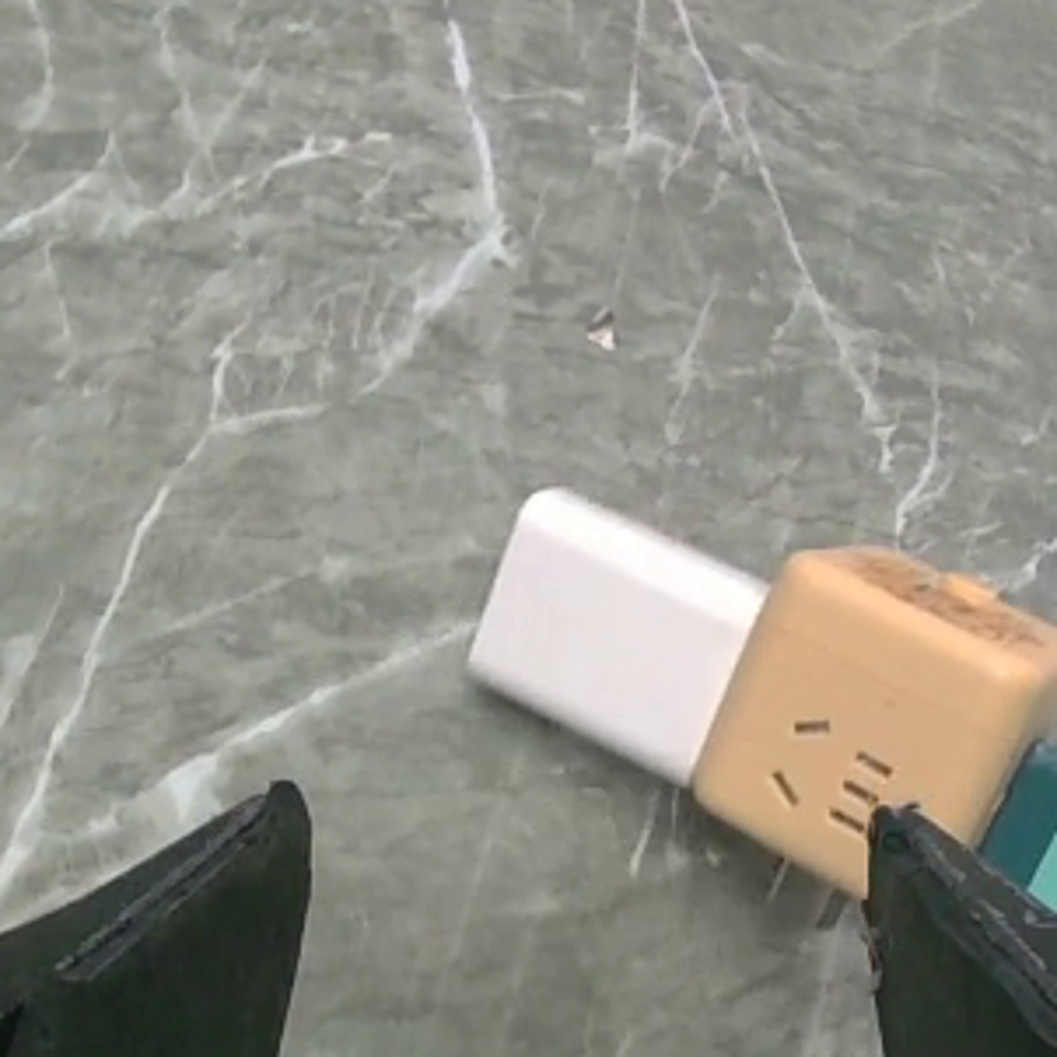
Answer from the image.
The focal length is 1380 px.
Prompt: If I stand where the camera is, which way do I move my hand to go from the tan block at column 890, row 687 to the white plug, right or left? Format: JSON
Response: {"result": "left"}

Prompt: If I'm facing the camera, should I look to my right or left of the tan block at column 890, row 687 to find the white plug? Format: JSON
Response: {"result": "right"}

